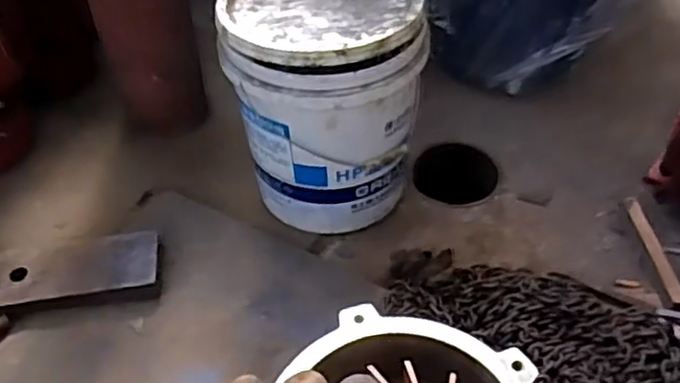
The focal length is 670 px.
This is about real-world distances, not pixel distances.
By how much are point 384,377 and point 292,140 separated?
58.3 centimetres

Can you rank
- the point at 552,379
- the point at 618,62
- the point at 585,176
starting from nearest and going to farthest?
the point at 552,379 < the point at 585,176 < the point at 618,62

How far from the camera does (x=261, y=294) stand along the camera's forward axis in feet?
3.11

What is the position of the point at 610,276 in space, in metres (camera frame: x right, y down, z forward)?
(0.416, 0.131, 1.026)

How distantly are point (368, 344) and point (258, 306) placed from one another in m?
0.55

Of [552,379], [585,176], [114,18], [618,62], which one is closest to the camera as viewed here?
[552,379]

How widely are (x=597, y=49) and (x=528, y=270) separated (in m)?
0.50

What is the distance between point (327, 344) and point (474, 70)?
102.6 centimetres

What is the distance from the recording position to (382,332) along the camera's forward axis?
0.41 meters

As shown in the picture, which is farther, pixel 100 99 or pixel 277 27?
pixel 100 99

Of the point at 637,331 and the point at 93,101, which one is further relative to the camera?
the point at 93,101

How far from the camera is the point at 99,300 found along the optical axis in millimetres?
962

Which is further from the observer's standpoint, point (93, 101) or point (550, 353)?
point (93, 101)

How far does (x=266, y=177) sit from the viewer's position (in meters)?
1.03

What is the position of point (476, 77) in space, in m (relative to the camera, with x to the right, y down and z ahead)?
(0.273, -0.227, 1.343)

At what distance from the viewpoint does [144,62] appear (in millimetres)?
1108

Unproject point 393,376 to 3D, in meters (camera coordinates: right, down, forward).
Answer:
(0.031, 0.108, 0.389)

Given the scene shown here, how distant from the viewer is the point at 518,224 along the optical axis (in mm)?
1104

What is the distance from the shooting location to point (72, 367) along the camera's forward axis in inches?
35.81

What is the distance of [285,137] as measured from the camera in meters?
0.93

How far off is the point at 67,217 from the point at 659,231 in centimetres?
96.8

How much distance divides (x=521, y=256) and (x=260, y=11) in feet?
1.77

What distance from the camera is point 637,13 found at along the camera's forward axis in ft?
4.26
